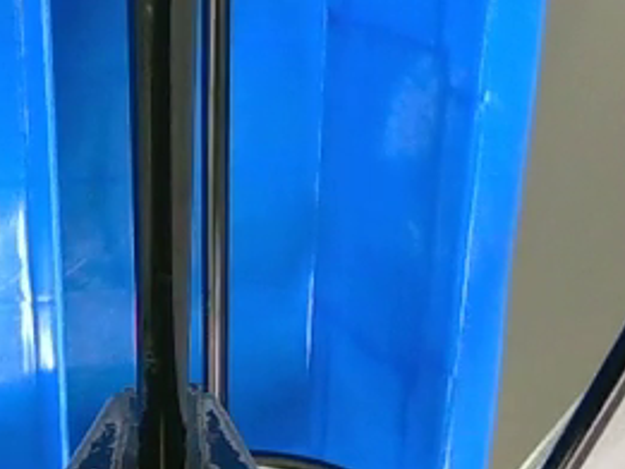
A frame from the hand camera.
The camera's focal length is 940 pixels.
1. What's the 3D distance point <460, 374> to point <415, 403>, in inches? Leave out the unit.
0.7
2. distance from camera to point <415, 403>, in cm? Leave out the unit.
22.0
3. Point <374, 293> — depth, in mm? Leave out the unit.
236
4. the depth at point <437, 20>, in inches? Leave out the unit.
7.9
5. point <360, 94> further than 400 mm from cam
no
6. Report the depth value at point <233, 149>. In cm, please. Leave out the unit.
25.3
